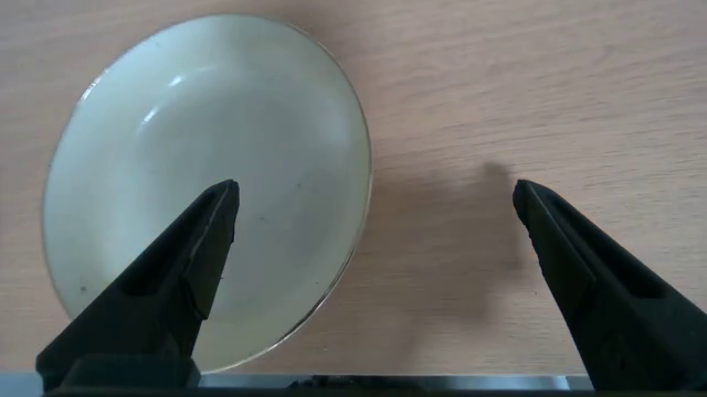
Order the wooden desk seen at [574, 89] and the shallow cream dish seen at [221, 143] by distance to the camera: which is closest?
The wooden desk
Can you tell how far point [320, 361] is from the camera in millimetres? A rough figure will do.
148 millimeters
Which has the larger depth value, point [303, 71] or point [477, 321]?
Point [303, 71]
